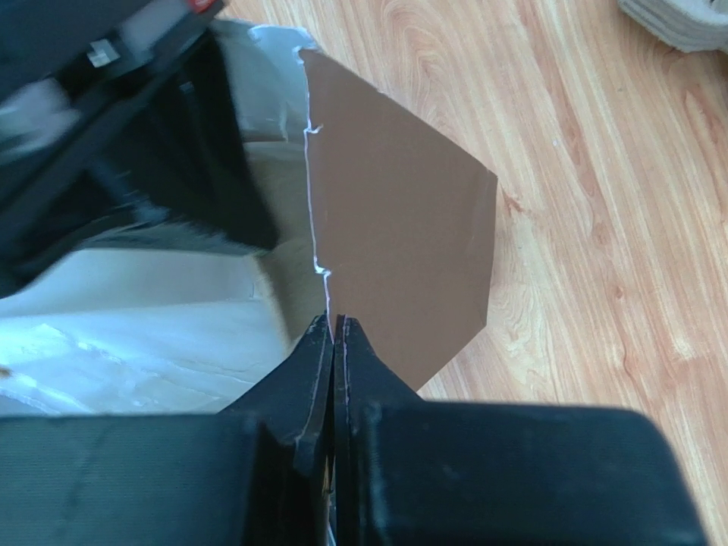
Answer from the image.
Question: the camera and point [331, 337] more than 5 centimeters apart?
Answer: Yep.

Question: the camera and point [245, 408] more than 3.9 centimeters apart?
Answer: Yep.

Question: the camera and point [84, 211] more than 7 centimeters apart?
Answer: Yep.

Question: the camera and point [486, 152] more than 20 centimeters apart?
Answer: Yep.

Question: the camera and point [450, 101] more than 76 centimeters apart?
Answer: Nope.

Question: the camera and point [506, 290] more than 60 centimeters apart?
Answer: Nope.

